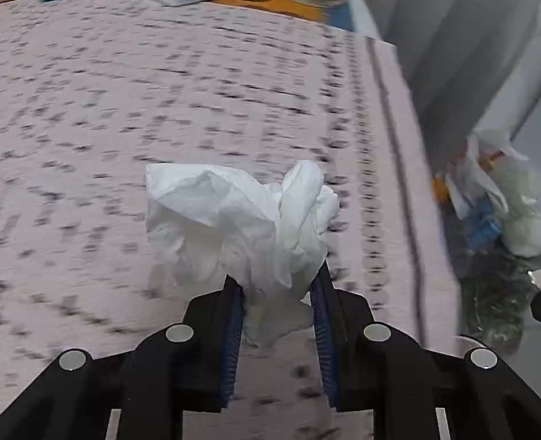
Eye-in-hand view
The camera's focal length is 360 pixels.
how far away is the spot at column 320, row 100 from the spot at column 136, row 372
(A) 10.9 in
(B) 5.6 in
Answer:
A
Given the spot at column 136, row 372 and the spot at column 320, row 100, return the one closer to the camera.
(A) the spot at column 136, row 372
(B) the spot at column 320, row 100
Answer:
A
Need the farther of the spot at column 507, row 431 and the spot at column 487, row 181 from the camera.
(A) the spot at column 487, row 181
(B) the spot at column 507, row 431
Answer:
A
